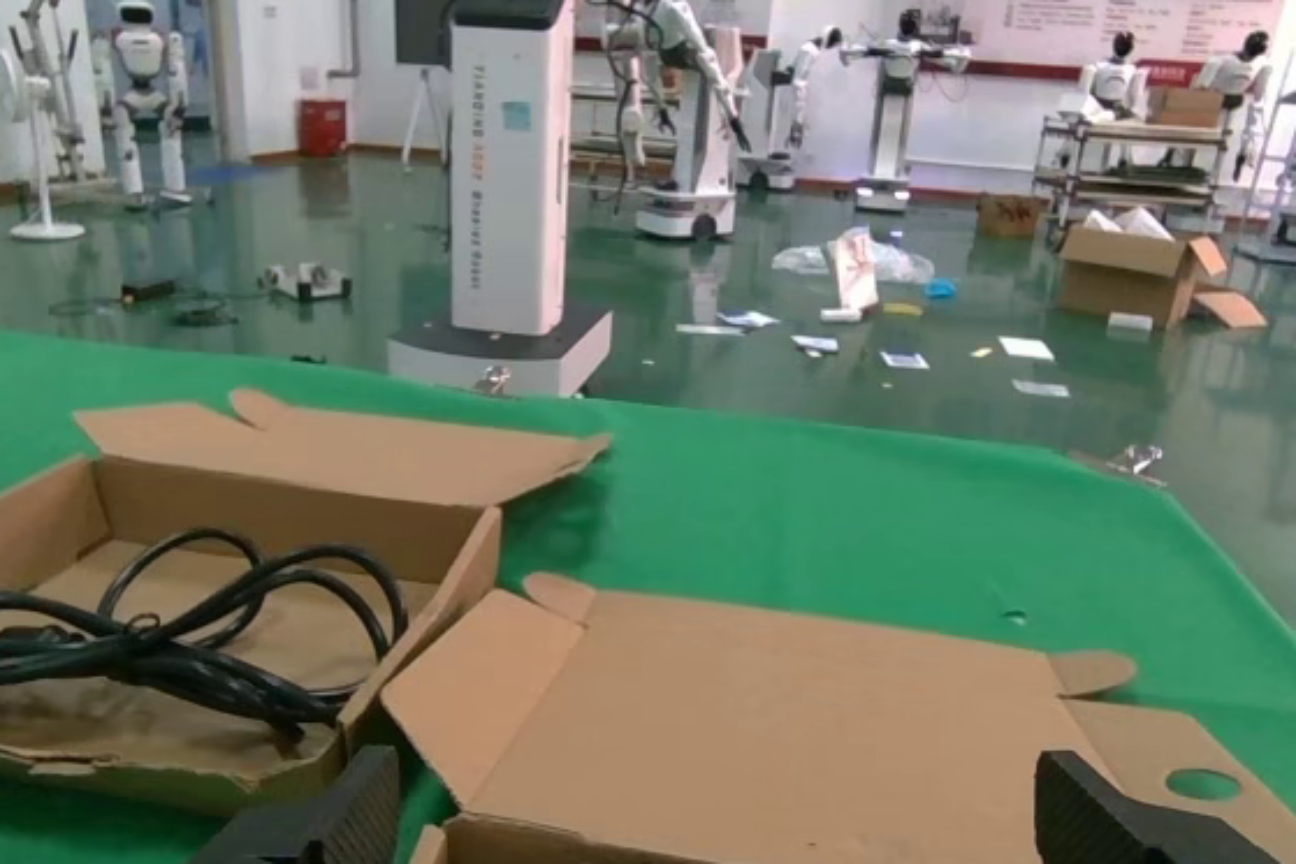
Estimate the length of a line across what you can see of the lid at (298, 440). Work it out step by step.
Real size ≈ 31.3 cm
Edges: (78, 412), (563, 475)
Apparent size = √((563 − 78)² + (475 − 412)²) = 489 px
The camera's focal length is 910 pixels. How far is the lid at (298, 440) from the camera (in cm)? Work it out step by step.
Distance from the camera = focal length × real size ÷ apparent size = 910 × 31.3 ÷ 489 = 58.2 cm
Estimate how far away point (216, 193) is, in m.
6.186
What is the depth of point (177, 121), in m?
5.430
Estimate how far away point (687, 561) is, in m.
0.556
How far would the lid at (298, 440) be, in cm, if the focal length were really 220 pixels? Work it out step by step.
Distance from the camera = focal length × real size ÷ apparent size = 220 × 31.3 ÷ 489 = 14.1 cm
